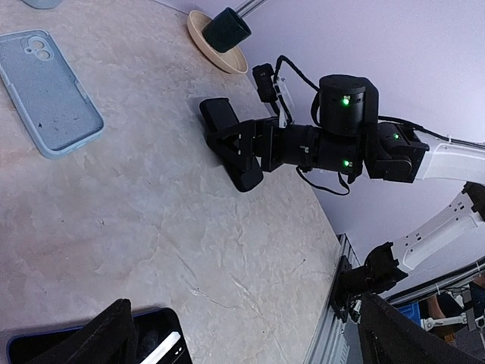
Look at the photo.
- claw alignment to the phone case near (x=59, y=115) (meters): 0.170 left, 0.054 up
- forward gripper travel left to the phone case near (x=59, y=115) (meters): 0.146
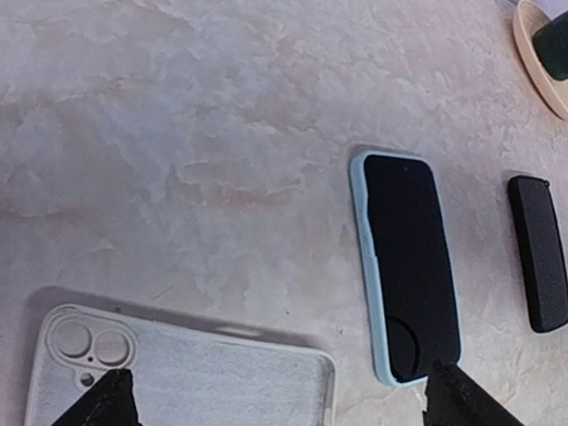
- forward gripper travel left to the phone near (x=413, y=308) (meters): 0.133
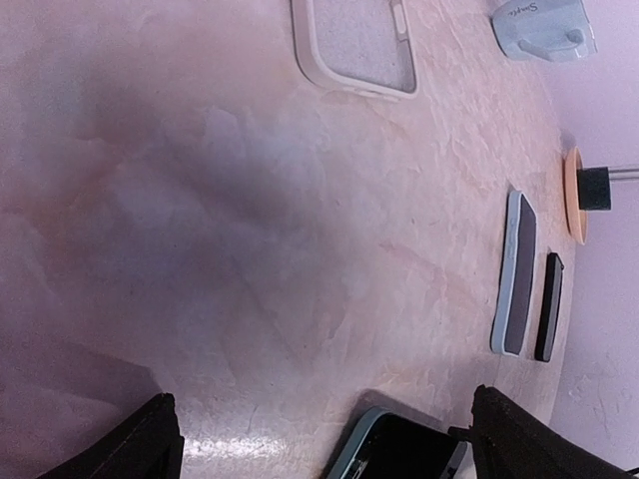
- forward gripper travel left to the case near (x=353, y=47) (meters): 0.113
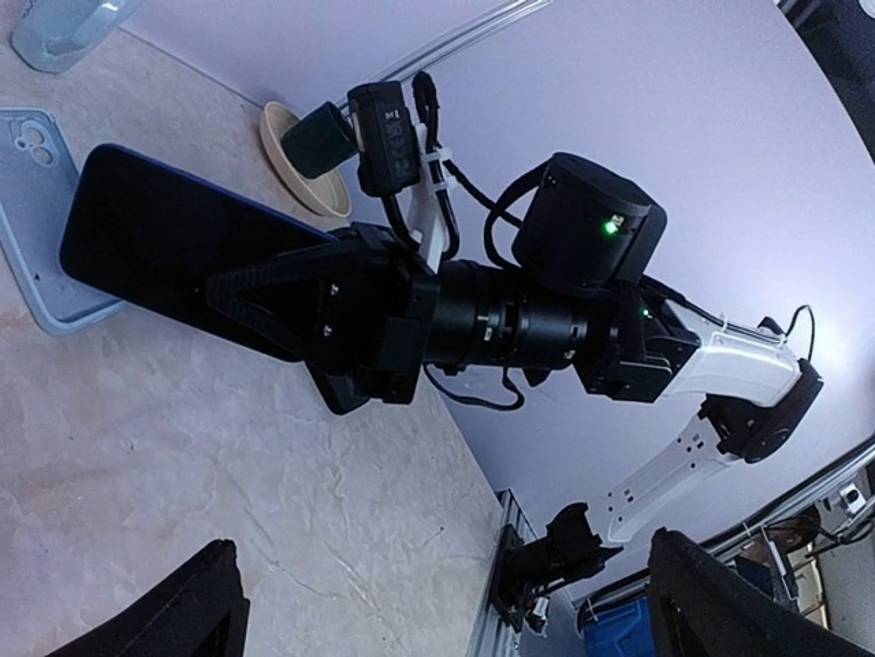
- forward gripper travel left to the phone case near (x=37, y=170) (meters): 0.172
